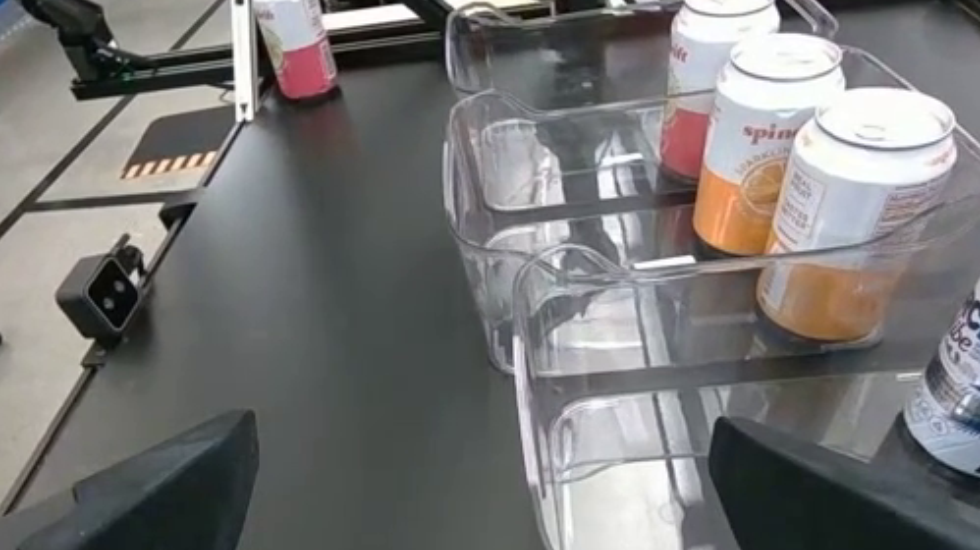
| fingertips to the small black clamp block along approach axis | 0.33 m |
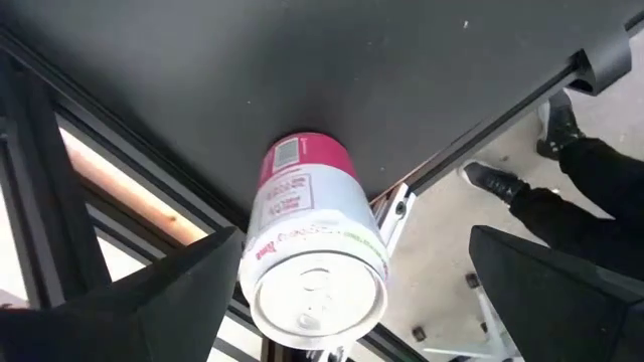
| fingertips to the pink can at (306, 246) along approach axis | 0.02 m |
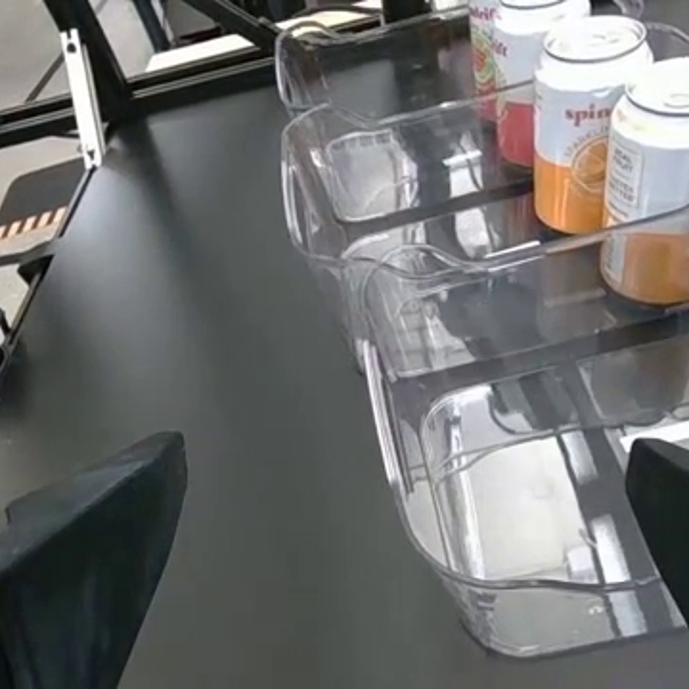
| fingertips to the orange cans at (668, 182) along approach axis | 0.22 m |
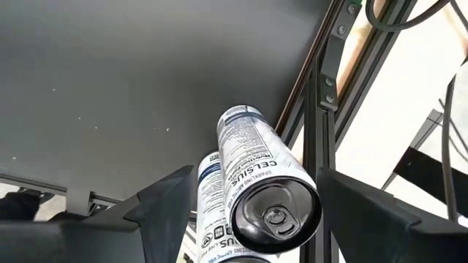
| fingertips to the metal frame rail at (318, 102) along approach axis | 0.12 m |
